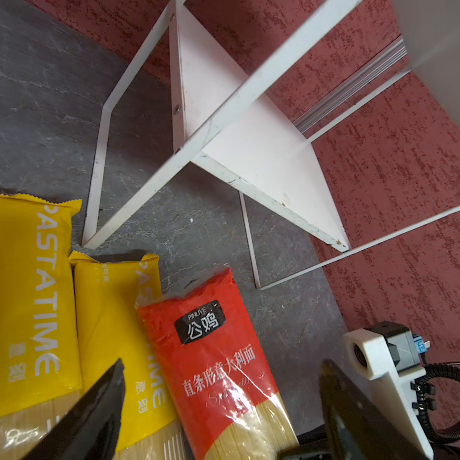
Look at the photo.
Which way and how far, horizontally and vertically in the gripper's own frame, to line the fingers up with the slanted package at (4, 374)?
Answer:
left 135mm and down 60mm
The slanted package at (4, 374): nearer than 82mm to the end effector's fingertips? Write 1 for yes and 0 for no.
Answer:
0
